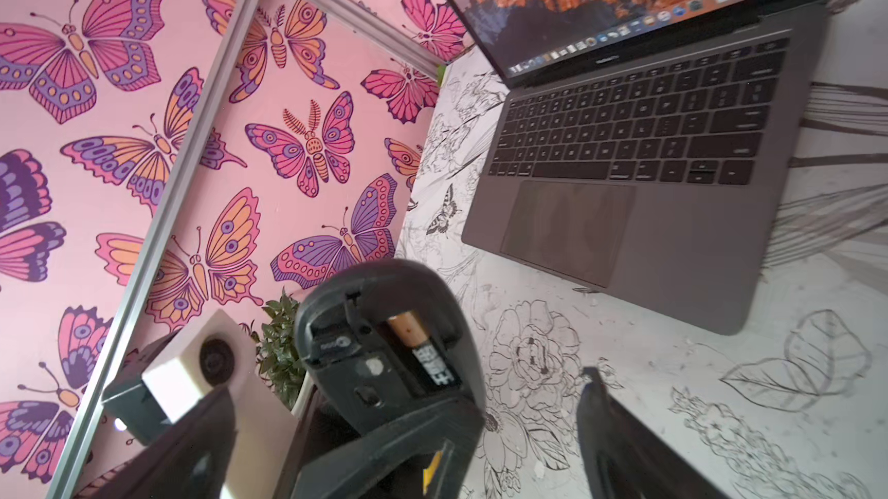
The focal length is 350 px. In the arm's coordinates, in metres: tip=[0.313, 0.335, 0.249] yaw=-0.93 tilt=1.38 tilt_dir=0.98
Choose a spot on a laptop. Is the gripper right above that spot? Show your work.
Laptop: pixel (643, 19)
Spot straight below the gripper: (782, 476)
Gap right in the picture ~ 0.090 m, ignoring height (the point only appears left of the landing spot because of the viewpoint)
Gap up in the picture ~ 0.295 m
Picture right, in the arm's axes = (cos(yaw), sin(yaw)) = (cos(-0.93), sin(-0.93)) = (0.598, -0.802)
Picture up, in the arm's axes = (-sin(yaw), cos(yaw)) = (0.802, 0.598)
Move = gap right * picture right + gap up * picture up = 0.090 * (0.598, -0.802) + 0.295 * (0.802, 0.598) = (0.290, 0.104) m
Goal = tip + move = (0.313, 0.335) + (0.290, 0.104) = (0.603, 0.439) m
Distance to move = sqrt(0.290**2 + 0.104**2) = 0.308 m
Lined up (within 0.02 m)? 0.308 >= 0.02, so no
